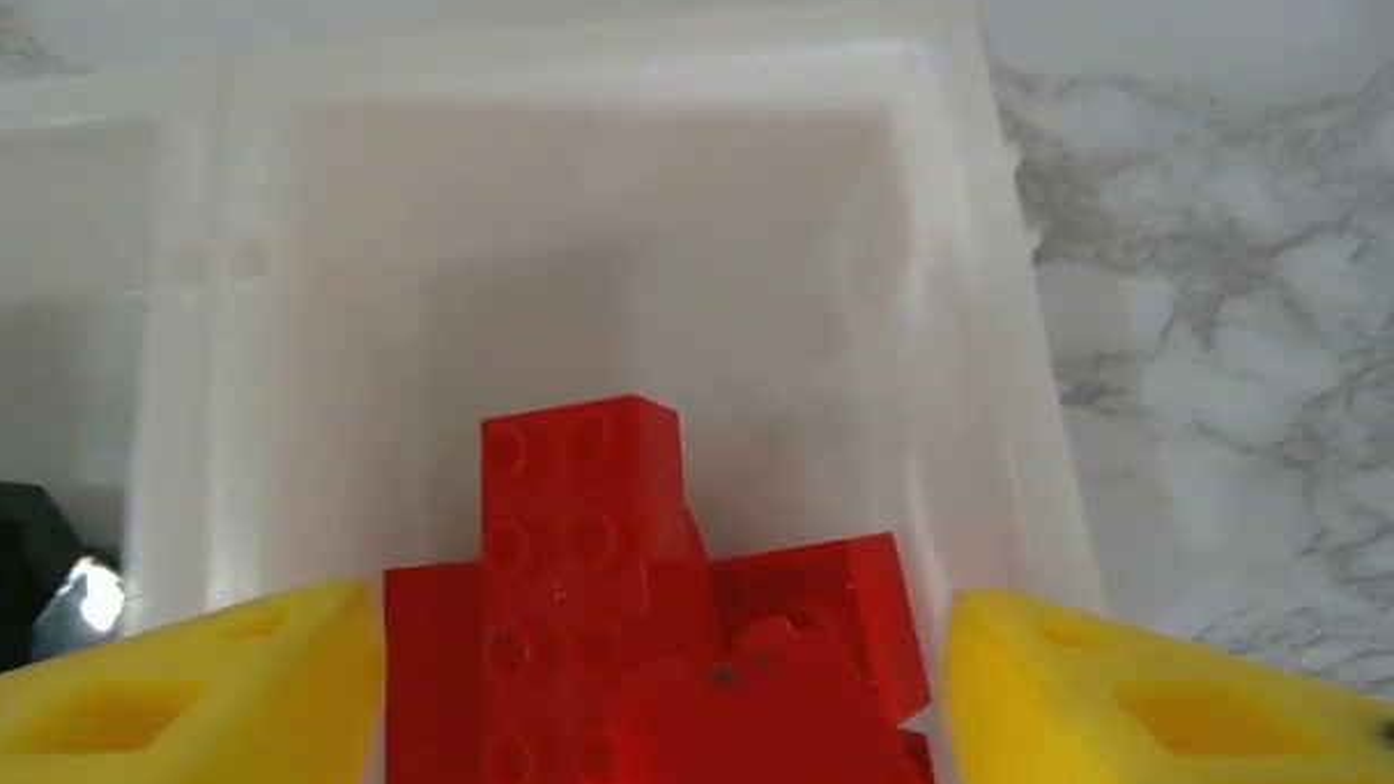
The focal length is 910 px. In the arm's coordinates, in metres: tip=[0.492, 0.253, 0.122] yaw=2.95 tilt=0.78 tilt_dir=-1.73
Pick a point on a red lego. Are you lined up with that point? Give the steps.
Red lego: at (599, 592)
Spot straight below the gripper: (672, 625)
Offset right in the picture ≈ -0.011 m
Offset up in the picture ≈ 0.005 m
Picture right, in the arm's axes = (cos(yaw), sin(yaw)) = (cos(2.95), sin(2.95)) = (-0.982, 0.190)
Picture up, in the arm's axes = (-sin(yaw), cos(yaw)) = (-0.190, -0.982)
Move = offset right × picture right + offset up × picture up = -0.011 × (-0.982, 0.190) + 0.005 × (-0.190, -0.982) = (0.010, -0.007) m
New position = tip + move = (0.492, 0.253) + (0.010, -0.007) = (0.502, 0.246) m
Distance to move = √(0.010² + (-0.007)²) = 0.012 m
Lined up (within 0.02 m)? 0.012 < 0.02, so yes
